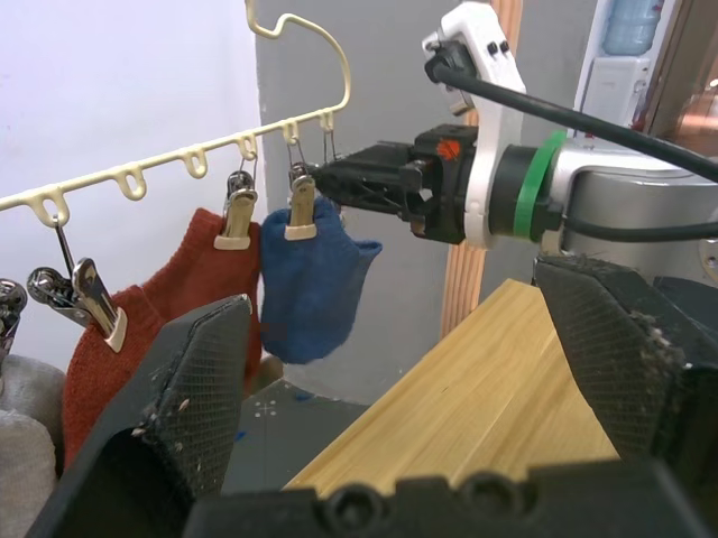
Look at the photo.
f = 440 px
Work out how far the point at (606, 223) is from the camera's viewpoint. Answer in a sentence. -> Judging by eye, the point at (606, 223) is 18.6 cm from the camera.
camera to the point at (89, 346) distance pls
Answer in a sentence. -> From where the picture was taken, the point at (89, 346) is about 18.6 cm away.
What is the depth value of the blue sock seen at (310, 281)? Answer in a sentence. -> In this image, the depth of the blue sock seen at (310, 281) is roughly 27.9 cm.
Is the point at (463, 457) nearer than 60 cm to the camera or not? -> Yep
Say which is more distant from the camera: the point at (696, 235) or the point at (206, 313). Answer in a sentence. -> Given the point at (696, 235) and the point at (206, 313), the farther one from the lens is the point at (696, 235).
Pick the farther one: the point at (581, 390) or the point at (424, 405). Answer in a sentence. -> Of the point at (581, 390) and the point at (424, 405), the more remote from the camera is the point at (424, 405).
